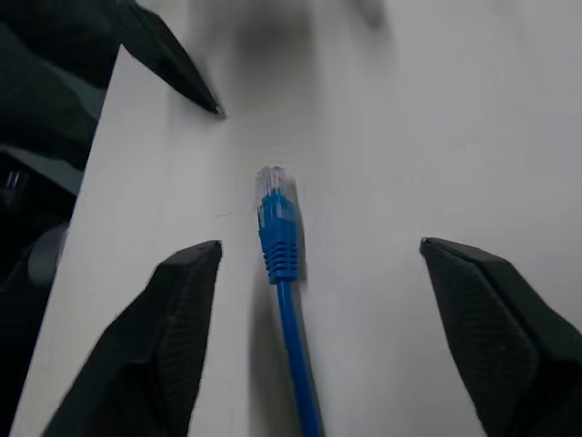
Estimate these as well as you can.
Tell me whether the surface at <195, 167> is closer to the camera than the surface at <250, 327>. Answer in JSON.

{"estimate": false}

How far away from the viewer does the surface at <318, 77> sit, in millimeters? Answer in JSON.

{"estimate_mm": 171}

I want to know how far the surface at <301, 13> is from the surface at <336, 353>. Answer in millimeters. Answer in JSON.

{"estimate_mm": 174}

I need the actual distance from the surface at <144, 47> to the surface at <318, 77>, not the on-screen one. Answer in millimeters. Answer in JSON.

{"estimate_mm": 80}

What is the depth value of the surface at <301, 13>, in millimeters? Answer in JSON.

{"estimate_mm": 193}

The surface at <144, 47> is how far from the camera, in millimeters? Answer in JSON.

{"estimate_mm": 156}

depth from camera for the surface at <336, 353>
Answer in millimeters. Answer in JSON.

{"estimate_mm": 112}

